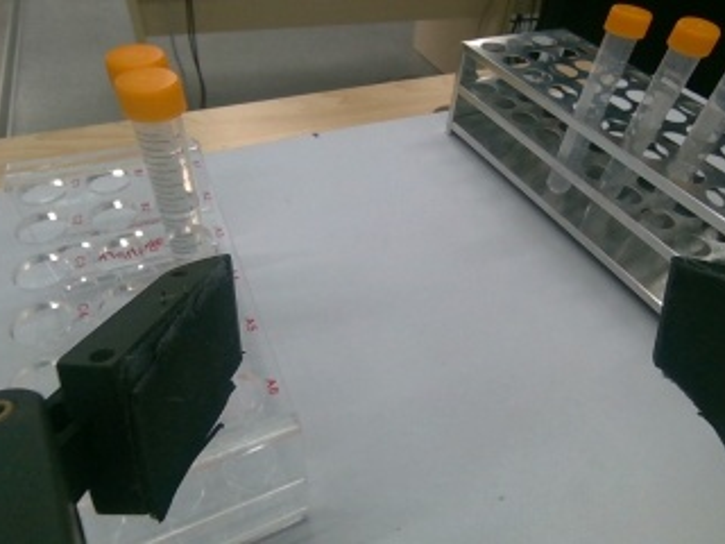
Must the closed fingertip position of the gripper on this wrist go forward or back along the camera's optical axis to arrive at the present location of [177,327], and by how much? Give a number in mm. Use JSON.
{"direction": "back", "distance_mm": 35}

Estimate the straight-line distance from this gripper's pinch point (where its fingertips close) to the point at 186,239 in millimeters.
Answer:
118

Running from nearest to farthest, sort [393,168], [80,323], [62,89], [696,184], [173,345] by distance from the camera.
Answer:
[173,345], [80,323], [696,184], [393,168], [62,89]

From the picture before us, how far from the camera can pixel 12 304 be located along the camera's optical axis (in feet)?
0.538

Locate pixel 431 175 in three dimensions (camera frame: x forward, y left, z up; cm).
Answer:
(35.1, -5.0, 6.9)

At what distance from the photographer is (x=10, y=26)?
2.165 meters

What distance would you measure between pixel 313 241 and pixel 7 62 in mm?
2223

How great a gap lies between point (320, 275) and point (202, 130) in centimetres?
21.1

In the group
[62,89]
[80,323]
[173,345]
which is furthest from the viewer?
[62,89]

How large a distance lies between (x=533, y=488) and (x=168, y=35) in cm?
149.0

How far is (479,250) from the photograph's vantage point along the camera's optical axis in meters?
0.299

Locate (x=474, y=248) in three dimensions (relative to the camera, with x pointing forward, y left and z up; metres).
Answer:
(0.300, -0.069, 0.015)

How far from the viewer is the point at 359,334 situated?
25.0cm

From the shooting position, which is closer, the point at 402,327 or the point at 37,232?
the point at 37,232

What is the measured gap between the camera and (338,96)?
1.548ft

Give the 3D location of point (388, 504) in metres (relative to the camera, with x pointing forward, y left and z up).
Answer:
(0.193, -0.010, -0.091)

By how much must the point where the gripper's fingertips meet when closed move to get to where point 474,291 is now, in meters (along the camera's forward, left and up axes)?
(0.165, -0.046, -0.009)

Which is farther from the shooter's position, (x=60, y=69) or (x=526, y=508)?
(x=60, y=69)

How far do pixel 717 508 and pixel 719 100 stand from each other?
0.668 ft

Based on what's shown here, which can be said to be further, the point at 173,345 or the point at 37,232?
the point at 37,232

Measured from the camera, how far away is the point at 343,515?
0.620ft

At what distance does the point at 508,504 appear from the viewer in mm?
193

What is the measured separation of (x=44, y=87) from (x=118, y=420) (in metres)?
2.180

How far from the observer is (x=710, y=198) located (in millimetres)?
224

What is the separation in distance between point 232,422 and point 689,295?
0.117 m

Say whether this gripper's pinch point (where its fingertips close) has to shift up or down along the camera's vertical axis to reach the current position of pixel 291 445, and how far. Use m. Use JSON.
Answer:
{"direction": "down", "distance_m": 0.048}

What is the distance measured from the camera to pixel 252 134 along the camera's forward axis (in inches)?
16.28
